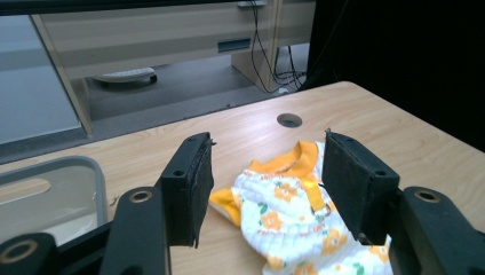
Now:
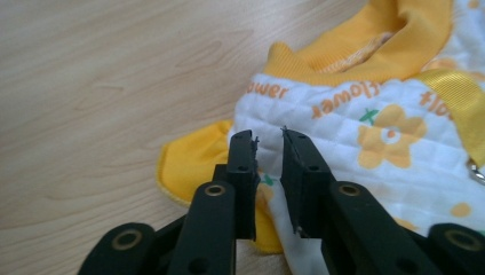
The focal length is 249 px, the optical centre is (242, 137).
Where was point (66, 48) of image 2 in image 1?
[159, 175]
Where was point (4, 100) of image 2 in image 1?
hidden
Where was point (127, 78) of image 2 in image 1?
hidden
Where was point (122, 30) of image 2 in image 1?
hidden
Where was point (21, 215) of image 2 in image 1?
hidden
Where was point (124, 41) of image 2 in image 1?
hidden
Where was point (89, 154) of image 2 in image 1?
hidden
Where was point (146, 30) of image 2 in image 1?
hidden
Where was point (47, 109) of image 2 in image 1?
hidden
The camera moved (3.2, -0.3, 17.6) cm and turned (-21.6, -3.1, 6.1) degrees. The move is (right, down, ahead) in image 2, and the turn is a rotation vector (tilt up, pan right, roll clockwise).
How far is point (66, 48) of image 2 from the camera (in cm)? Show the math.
In image 1: (159, 175)
Lens distortion: small
Corrected for the turn = (159, 175) rotated by (21.6, 3.1, -6.1) degrees = (173, 88)
Disparity in x = 173 − 66 = 107 px
Pixels from centre = 173 − 242 = -69 px
Depth = (focal length × move right − pixels from centre × move ahead) / disparity = (249 × 3.2 − (-69) × 17.6) / 107 = (796.8 − (-1214.4)) / 107 = 2011.2 / 107 = 18.8 cm
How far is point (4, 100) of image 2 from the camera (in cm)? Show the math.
In image 1: hidden, so can't triangulate
Estimated depth ≈ 16.8 cm
